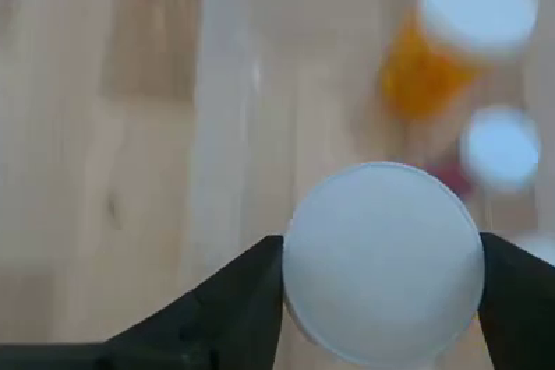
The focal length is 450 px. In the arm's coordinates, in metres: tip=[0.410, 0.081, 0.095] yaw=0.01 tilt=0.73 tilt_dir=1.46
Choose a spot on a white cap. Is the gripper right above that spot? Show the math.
White cap: at (385, 261)
Spot straight below the gripper: (361, 248)
Gap right in the picture ≈ 0.003 m
Gap up in the picture ≈ -0.005 m
Picture right, in the arm's axes = (cos(yaw), sin(yaw)) = (cos(0.01), sin(0.01)) = (1.000, 0.010)
Picture up, in the arm's axes = (-sin(yaw), cos(yaw)) = (-0.010, 1.000)
Move = gap right · picture right + gap up · picture up = 0.003 · (1.000, 0.010) + (-0.005) · (-0.010, 1.000) = (0.003, -0.005) m
New position = tip + move = (0.410, 0.081) + (0.003, -0.005) = (0.413, 0.076) m
Length of the move = √(0.003² + (-0.005)²) = 0.006 m
Lined up (within 0.02 m)? 0.006 < 0.02, so yes
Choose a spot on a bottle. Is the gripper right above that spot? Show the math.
Bottle: at (465, 34)
Spot straight below the gripper: (361, 248)
Gap right in the picture ≈ 0.044 m
Gap up in the picture ≈ 0.082 m
Picture right, in the arm's axes = (cos(yaw), sin(yaw)) = (cos(0.01), sin(0.01)) = (1.000, 0.010)
Picture up, in the arm's axes = (-sin(yaw), cos(yaw)) = (-0.010, 1.000)
Move = gap right · picture right + gap up · picture up = 0.044 · (1.000, 0.010) + 0.082 · (-0.010, 1.000) = (0.043, 0.082) m
New position = tip + move = (0.410, 0.081) + (0.043, 0.082) = (0.453, 0.163) m
Length of the move = √(0.043² + 0.082²) = 0.093 m
Lined up (within 0.02 m)? 0.093 ≥ 0.02, so no
